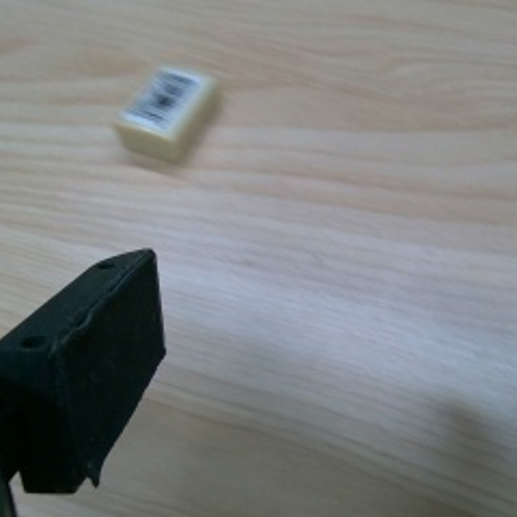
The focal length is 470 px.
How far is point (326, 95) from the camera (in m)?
0.176
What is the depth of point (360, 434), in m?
0.114
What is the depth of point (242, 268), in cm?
13.7
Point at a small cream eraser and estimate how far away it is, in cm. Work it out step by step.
Location: (158, 123)
Opposite edges: (140, 151), (192, 72)
Size in the image = sqrt((192 - 140)**2 + (151 - 72)**2) = 95 px
True size ~ 3.3 cm
Depth = focal length * true size / size in the image = 470 * 3.3 / 95 = 16.3 cm
